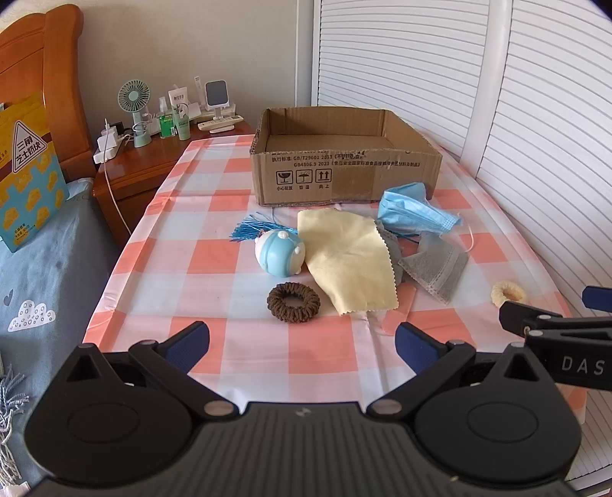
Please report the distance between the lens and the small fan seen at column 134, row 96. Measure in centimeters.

62.0 centimeters

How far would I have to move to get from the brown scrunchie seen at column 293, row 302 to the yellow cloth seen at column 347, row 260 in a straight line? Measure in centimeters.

6.2 centimeters

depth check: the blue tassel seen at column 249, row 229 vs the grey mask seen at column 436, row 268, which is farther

the blue tassel

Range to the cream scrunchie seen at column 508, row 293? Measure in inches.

9.8 inches

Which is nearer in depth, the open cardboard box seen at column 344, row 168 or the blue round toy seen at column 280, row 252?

the blue round toy

